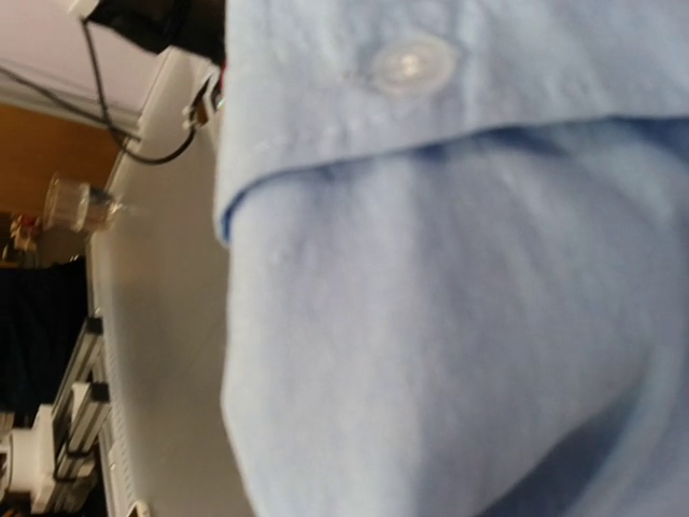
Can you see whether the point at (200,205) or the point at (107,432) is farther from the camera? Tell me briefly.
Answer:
Looks like the point at (107,432).
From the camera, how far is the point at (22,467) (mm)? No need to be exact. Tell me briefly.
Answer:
Around 837mm.
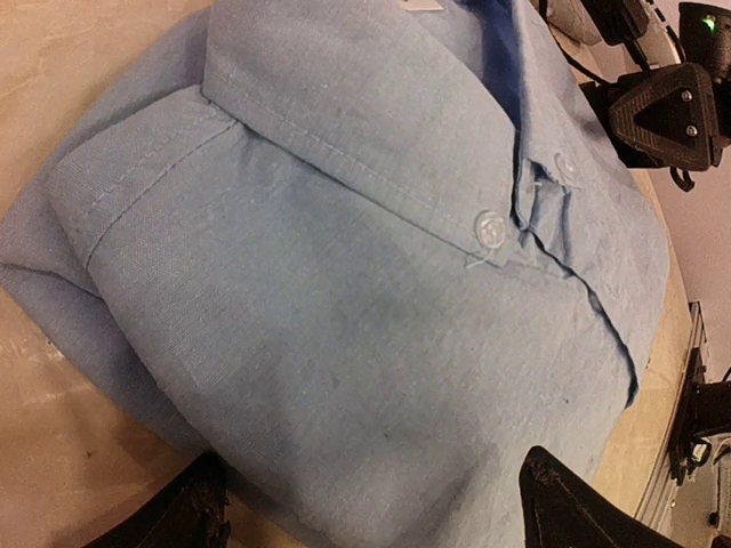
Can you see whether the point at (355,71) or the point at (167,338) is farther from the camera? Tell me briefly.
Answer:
Looks like the point at (355,71).
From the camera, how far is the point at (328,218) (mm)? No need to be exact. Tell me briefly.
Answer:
Around 105mm.
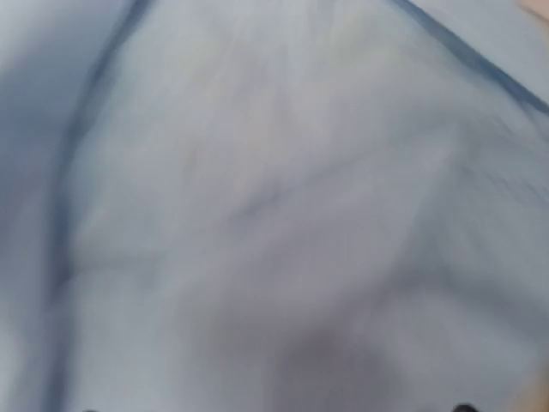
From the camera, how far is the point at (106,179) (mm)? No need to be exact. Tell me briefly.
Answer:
Around 155mm.
